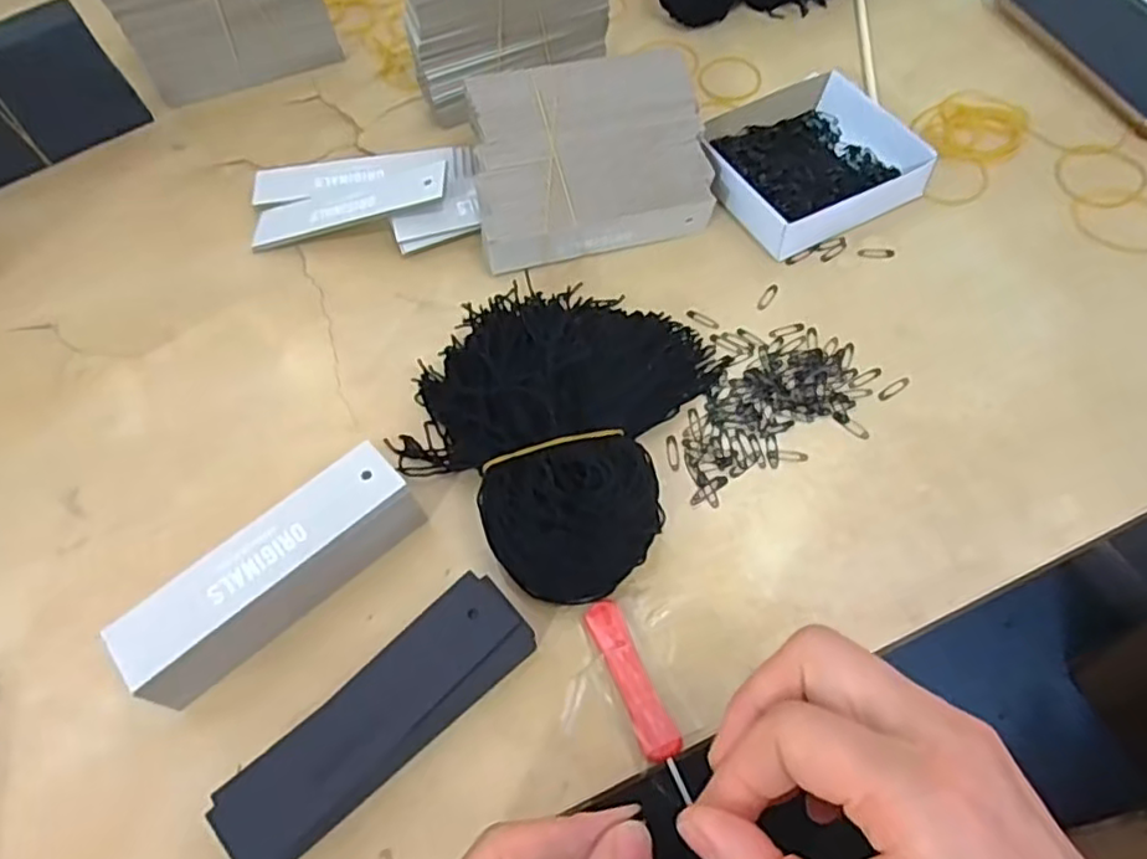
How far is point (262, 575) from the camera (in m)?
0.296
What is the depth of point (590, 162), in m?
0.396
